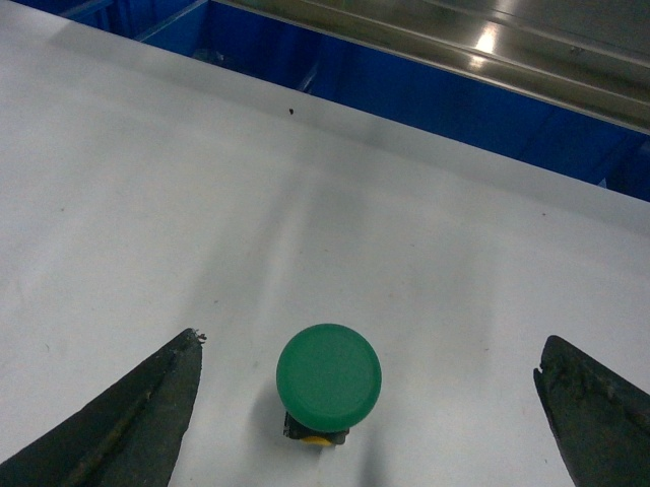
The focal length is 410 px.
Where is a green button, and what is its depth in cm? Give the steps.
Position in the image: (328, 374)
Edge pixels: (291, 340), (366, 415)
Size in the image = √((366 − 291)² + (415 − 340)²) = 106 px
True size ≈ 3.7 cm
Distance from the camera = focal length × true size / size in the image = 410 × 3.7 / 106 = 14.3 cm
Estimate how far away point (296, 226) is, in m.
0.27
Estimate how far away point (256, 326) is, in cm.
22.9
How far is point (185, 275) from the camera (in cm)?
24.0
